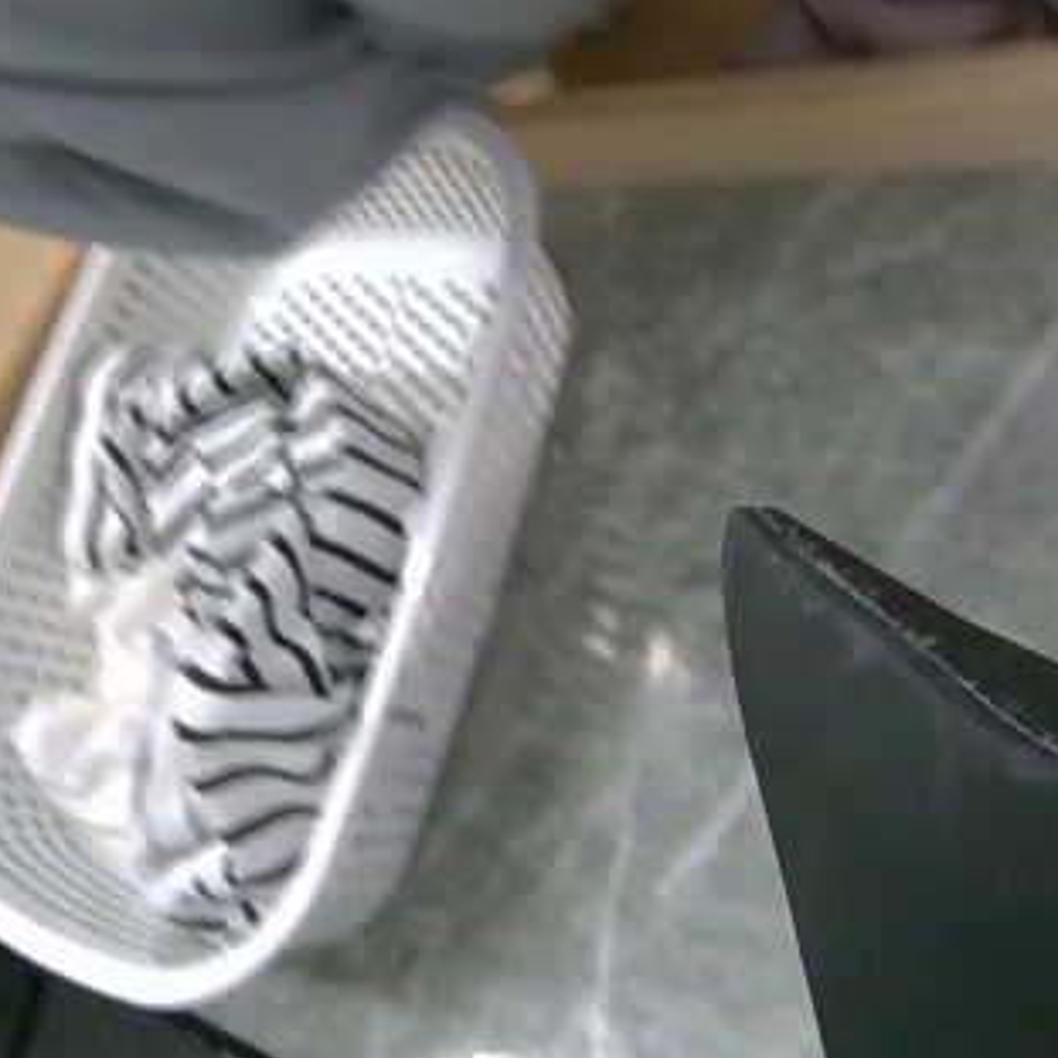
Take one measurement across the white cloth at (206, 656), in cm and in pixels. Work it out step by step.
Real span ≈ 21.7 cm
Endpoints: (155, 905), (270, 352)
Span in pixels = sqrt((270 - 155)^2 + (905 - 352)^2) = 565 px
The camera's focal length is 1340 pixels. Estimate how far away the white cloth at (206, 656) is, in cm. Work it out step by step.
Depth = focal length * real span / span in pixels = 1340 * 21.7 / 565 = 51.5 cm
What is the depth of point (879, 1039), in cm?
10.2
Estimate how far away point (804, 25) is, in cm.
52.2
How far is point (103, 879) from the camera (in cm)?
55.4
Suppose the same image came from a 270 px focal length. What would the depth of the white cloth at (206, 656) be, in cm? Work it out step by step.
Depth = focal length * real span / span in pixels = 270 * 21.7 / 565 = 10.4 cm
